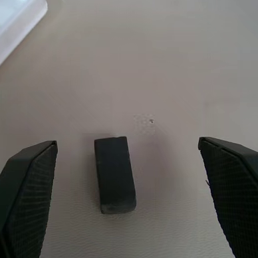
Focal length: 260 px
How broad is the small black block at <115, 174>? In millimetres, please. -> Looks like 16 mm.
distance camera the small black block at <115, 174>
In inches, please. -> Looks like 4.6 in.
